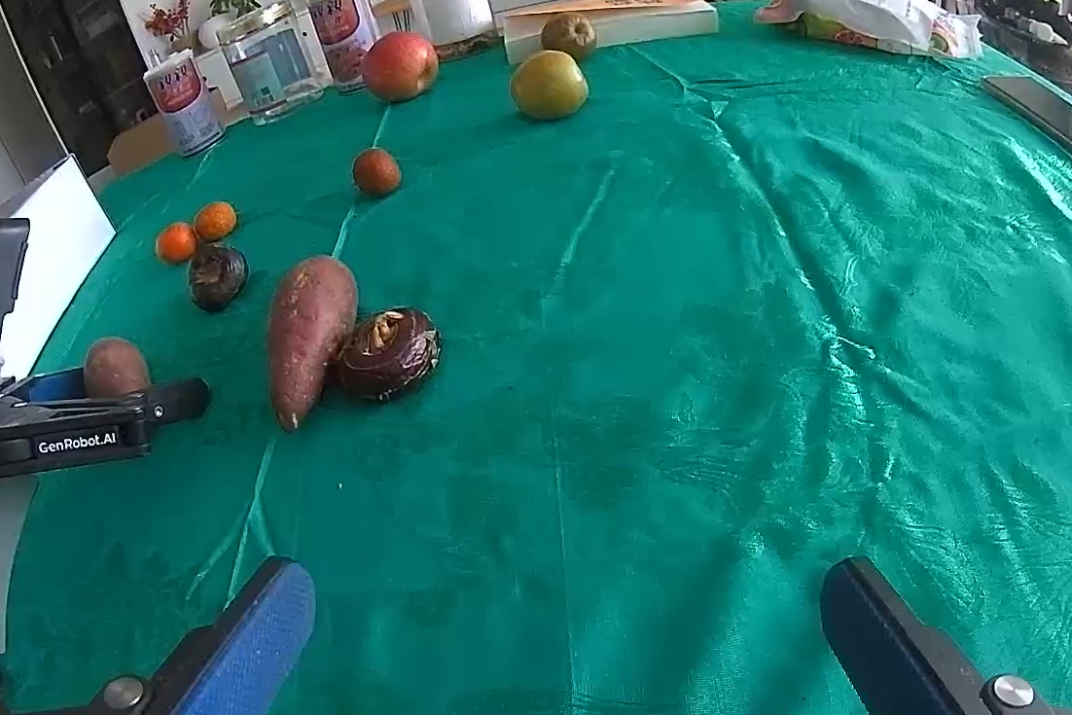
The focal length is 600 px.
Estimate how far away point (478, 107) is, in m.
0.442
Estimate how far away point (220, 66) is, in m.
2.337
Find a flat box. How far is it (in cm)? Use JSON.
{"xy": [616, 13], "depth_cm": 48.9}
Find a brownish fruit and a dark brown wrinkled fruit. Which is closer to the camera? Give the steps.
Brownish fruit: pixel (568, 34), depth: about 45.5 cm
Dark brown wrinkled fruit: pixel (387, 353), depth: about 22.8 cm
Depths: 22.8 < 45.5
Closer to the camera: dark brown wrinkled fruit
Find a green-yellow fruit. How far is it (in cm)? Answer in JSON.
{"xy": [547, 82], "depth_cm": 36.7}
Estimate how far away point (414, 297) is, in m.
0.281
